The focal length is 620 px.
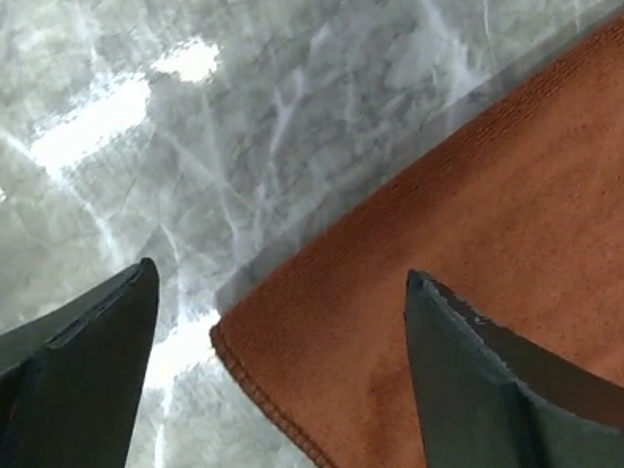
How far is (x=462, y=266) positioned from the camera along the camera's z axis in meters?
0.204

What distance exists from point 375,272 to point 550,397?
0.126 meters

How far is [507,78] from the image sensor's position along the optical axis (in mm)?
192

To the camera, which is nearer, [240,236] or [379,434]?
[240,236]

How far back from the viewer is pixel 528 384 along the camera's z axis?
3.22 inches

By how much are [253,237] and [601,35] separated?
12.4 centimetres

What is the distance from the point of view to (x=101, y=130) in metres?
0.186

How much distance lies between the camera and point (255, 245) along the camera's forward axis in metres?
0.201

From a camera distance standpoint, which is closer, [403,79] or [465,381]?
[465,381]

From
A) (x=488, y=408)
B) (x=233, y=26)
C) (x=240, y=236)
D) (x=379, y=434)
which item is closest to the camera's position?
(x=488, y=408)

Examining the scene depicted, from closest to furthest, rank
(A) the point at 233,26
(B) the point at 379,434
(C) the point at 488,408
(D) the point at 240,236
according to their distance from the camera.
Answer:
1. (C) the point at 488,408
2. (A) the point at 233,26
3. (D) the point at 240,236
4. (B) the point at 379,434

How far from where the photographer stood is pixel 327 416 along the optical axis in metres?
0.208

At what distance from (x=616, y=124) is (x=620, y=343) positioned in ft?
0.257

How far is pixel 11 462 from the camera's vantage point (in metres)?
0.079

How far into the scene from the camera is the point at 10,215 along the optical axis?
191 millimetres

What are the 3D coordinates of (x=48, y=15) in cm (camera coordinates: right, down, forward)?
(-7.6, -6.3, 17.4)

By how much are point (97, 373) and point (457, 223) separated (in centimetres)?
12.6

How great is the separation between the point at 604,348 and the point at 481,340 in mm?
143

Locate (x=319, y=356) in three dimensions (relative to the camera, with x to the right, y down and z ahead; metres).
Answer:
(0.003, 0.040, 0.207)

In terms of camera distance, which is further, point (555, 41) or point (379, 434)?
point (379, 434)

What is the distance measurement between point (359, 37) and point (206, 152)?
58mm

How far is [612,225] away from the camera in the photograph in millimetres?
205

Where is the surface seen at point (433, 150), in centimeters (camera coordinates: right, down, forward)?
(3.8, -2.6, 19.1)
